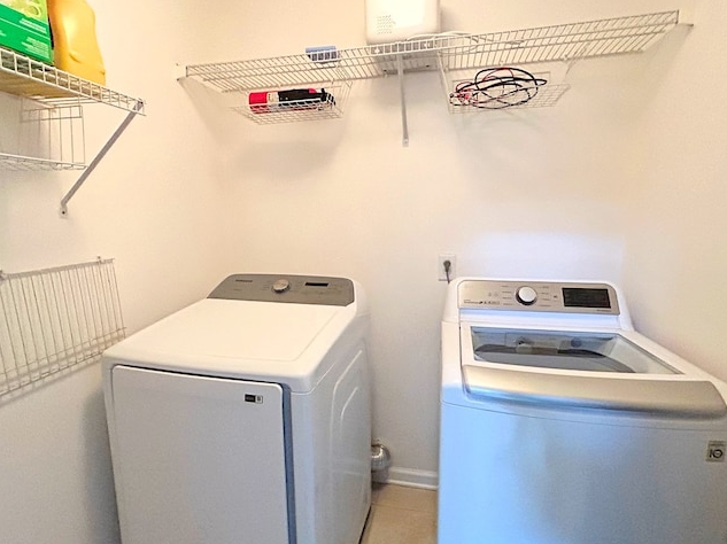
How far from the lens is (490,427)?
3.33ft

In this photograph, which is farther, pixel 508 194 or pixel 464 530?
pixel 508 194

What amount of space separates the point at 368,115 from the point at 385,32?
1.29 feet

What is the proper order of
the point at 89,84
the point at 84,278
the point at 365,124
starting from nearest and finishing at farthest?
the point at 89,84, the point at 84,278, the point at 365,124

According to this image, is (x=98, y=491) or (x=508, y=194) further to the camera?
(x=508, y=194)

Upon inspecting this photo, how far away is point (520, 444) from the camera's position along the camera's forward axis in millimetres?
1007

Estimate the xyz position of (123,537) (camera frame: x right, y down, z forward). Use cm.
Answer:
(-73, 81, 128)

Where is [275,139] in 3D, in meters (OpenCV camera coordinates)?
(-0.41, -0.61, 1.95)

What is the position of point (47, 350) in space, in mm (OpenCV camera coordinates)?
(-862, 215, 1152)

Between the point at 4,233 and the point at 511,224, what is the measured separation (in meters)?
1.68

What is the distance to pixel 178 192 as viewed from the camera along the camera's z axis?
170 cm

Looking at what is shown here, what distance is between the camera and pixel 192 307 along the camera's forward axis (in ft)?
5.29

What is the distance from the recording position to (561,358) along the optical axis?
138 centimetres

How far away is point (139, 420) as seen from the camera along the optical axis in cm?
118

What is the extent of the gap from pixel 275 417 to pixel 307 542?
0.38 metres

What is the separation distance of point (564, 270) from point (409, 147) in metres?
0.83

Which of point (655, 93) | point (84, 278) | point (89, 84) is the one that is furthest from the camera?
point (655, 93)

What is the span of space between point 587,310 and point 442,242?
63 cm

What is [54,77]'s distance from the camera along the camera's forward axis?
0.91 metres

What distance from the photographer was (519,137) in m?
1.71

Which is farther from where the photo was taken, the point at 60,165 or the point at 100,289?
the point at 100,289

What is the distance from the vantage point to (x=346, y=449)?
55.8 inches

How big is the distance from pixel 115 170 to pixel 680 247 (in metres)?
1.80
